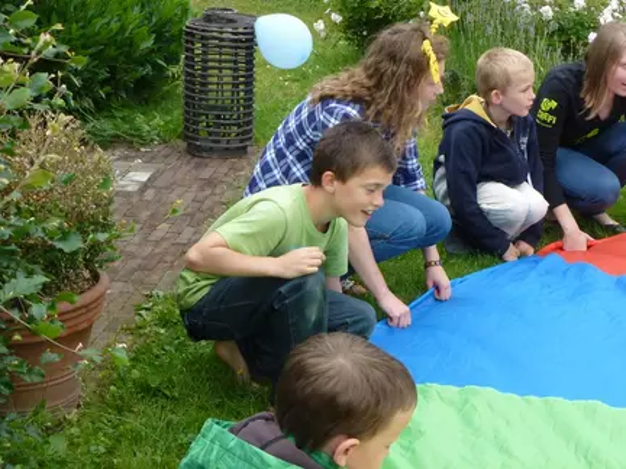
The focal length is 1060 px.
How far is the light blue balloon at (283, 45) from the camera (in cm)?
514.8
